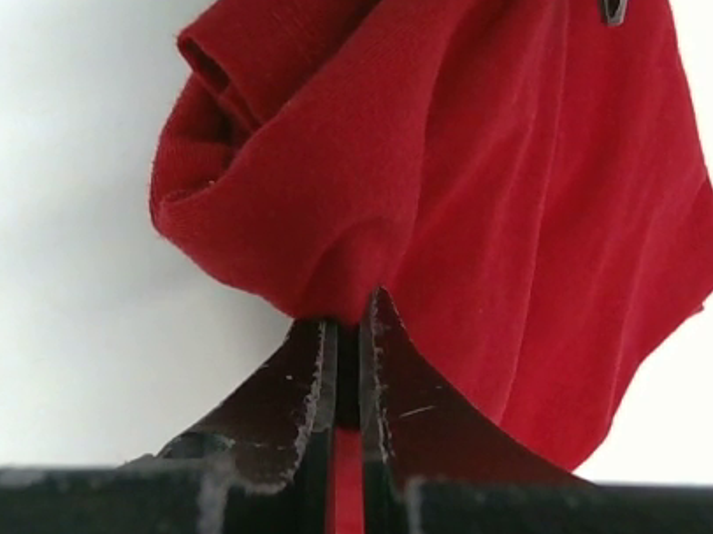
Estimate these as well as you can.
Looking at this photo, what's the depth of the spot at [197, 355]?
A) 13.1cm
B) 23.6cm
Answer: B)
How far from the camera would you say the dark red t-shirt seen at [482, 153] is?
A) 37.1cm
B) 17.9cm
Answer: B)
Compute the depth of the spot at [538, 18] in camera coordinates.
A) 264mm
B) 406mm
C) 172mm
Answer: C)
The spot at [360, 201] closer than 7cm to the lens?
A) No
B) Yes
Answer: A)
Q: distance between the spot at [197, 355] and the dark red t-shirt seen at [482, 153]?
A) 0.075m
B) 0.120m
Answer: B)
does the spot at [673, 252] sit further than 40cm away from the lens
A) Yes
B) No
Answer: B)
